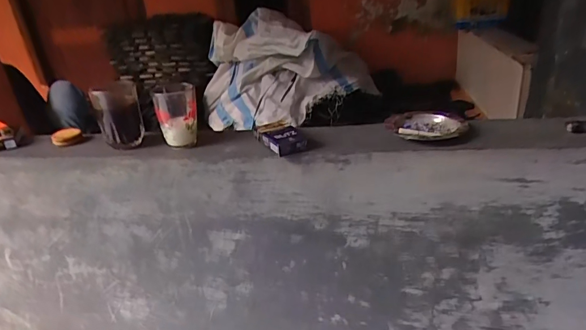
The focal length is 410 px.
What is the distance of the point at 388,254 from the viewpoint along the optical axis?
0.66m

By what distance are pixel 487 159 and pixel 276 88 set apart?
4.383 ft

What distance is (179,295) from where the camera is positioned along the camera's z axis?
2.471ft

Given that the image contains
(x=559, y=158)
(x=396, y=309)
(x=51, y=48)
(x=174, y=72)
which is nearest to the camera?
(x=559, y=158)

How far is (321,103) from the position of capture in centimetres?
181.3

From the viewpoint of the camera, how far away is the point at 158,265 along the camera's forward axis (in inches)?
28.64

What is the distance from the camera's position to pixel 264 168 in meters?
0.62

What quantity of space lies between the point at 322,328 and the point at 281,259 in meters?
0.16

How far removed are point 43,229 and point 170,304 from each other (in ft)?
0.85

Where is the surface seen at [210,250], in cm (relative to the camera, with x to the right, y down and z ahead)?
(-14.0, 14.6, 70.0)

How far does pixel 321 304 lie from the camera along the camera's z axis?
0.72 metres

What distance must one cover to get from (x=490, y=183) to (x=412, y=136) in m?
0.13

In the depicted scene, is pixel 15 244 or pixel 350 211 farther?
pixel 15 244

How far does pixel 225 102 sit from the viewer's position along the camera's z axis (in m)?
1.90

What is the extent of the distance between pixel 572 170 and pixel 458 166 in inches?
5.81

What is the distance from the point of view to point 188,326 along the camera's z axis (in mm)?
783

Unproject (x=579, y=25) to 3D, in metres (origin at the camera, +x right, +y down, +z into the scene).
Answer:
(0.698, -0.341, 1.004)

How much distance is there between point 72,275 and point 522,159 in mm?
779

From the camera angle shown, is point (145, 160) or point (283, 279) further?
point (283, 279)

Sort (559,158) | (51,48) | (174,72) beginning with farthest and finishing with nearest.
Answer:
(51,48) → (174,72) → (559,158)

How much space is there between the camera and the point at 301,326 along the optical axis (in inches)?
29.44

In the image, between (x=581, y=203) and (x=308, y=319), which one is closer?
(x=581, y=203)

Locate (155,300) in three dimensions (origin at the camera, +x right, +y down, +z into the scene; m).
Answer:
(-0.257, 0.253, 0.768)
